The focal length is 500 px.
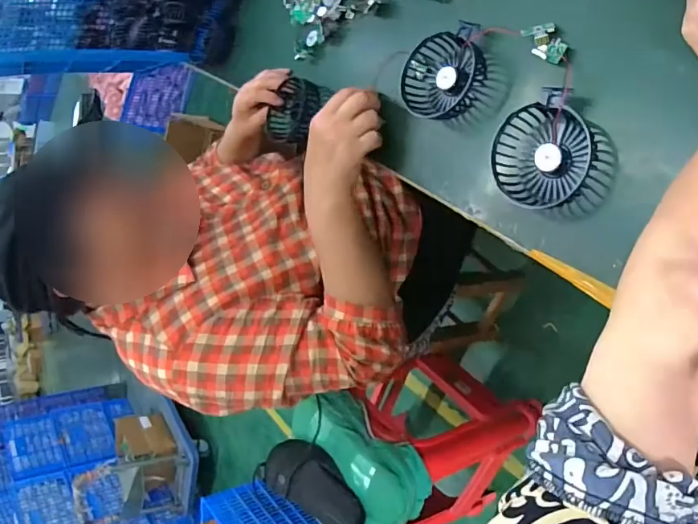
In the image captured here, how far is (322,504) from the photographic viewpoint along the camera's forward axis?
0.886m

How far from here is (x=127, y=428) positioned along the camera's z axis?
2482 millimetres

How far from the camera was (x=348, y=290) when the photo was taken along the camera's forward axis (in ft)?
1.880

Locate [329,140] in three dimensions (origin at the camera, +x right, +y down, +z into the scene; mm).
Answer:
(-26, -124, 504)

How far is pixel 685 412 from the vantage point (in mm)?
189

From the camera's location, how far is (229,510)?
1749mm

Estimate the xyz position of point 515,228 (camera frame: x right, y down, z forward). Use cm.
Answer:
(14.4, -3.1, 41.8)

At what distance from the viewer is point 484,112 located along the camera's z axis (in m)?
0.441

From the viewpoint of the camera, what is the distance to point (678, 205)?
228 millimetres

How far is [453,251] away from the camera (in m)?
0.899

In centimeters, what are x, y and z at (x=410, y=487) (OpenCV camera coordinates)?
(9.7, 40.9, 83.9)

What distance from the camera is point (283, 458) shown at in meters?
0.975
